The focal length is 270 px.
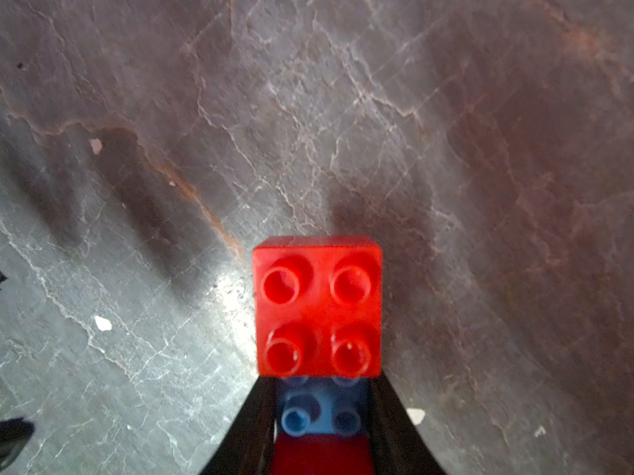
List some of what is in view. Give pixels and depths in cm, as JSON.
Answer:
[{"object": "blue brick", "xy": [322, 415], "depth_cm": 8.2}, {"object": "red brick", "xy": [316, 306], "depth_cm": 6.7}]

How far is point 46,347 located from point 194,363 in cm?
7.6

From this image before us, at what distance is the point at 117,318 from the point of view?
0.430 ft

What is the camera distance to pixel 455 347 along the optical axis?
0.418ft

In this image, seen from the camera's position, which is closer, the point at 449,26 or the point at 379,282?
the point at 379,282

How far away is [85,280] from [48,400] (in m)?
0.066

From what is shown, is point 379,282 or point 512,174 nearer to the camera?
point 379,282

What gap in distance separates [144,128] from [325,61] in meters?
0.085

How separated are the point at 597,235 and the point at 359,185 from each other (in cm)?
10.7

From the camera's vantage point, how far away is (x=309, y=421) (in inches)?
3.16

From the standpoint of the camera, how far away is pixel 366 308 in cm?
6.6

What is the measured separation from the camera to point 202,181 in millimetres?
121

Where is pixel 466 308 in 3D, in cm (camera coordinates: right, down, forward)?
(6.9, 3.0, 12.5)

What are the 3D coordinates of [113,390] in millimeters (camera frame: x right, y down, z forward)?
(-104, 72, 136)

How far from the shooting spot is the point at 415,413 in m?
0.133

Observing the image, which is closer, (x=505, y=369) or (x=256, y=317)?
(x=256, y=317)

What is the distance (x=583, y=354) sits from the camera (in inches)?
4.96

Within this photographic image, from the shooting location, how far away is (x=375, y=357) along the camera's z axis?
68 millimetres
